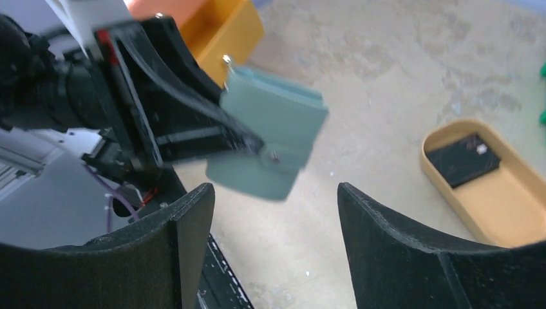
end effector to the black credit card axial = 0.17 m
L/R offset to the tan oval tray at (497, 203) = right by 0.31 m
lateral gap to the black credit card = right by 0.27 m
